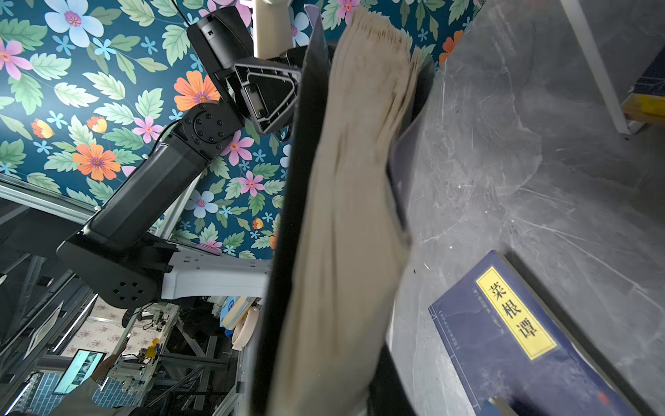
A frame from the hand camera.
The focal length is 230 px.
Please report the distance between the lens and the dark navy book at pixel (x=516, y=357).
257 mm.
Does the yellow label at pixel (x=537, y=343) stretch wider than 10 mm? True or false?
True.
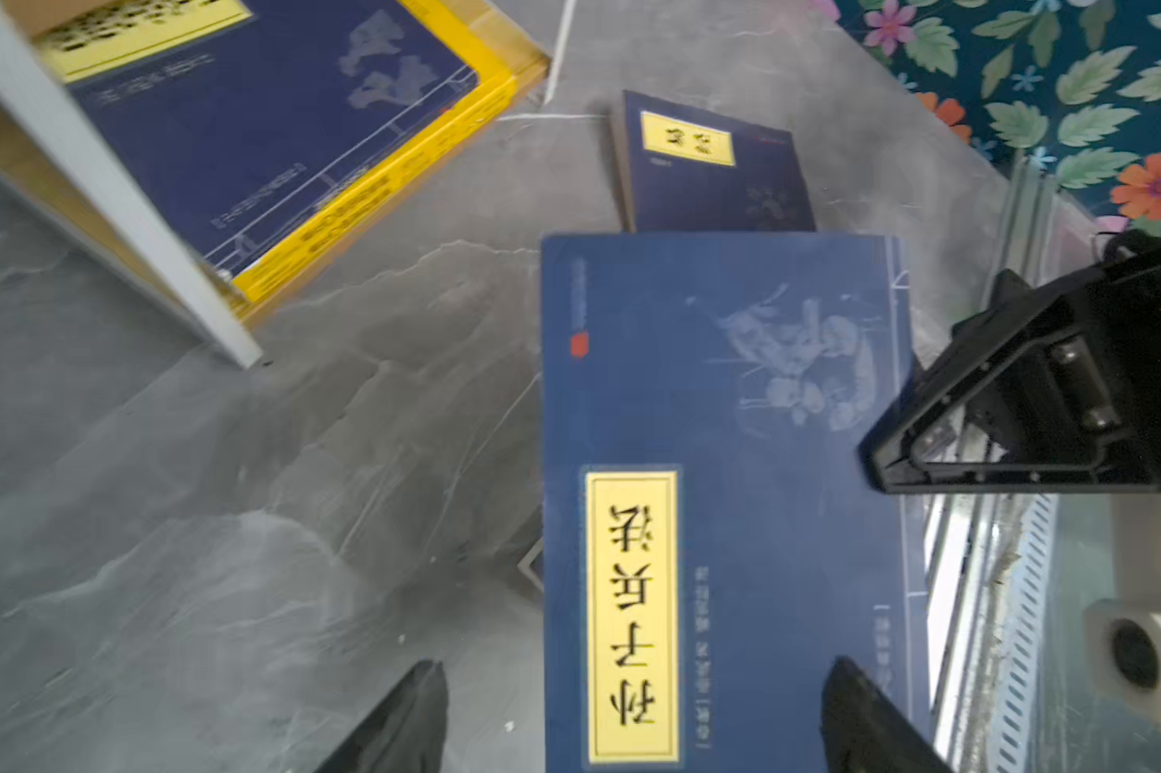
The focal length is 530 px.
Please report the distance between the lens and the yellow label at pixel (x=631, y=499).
179 mm.
